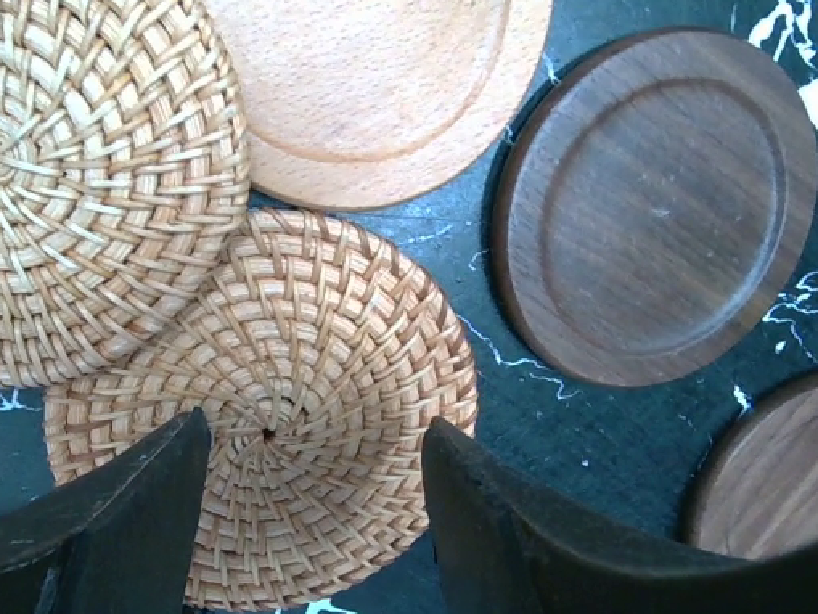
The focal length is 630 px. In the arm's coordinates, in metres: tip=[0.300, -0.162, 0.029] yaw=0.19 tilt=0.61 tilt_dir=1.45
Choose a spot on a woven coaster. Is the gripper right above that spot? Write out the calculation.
Woven coaster: at (320, 352)
Going straight down, the gripper lands at: (304, 417)
Offset right in the image ≈ 0.003 m
Offset up in the image ≈ 0.017 m
Image right, in the arm's axes = (cos(yaw), sin(yaw)) = (cos(0.19), sin(0.19)) = (0.982, 0.189)
Image up, in the arm's axes = (-sin(yaw), cos(yaw)) = (-0.189, 0.982)
Move = offset right × image right + offset up × image up = 0.003 × (0.982, 0.189) + 0.017 × (-0.189, 0.982) = (0.000, 0.017) m
Target = tip + move = (0.300, -0.162) + (0.000, 0.017) = (0.300, -0.145) m
Distance to move = √(0.000² + 0.017²) = 0.017 m
Lined up (within 0.02 m)? 0.017 < 0.02, so yes
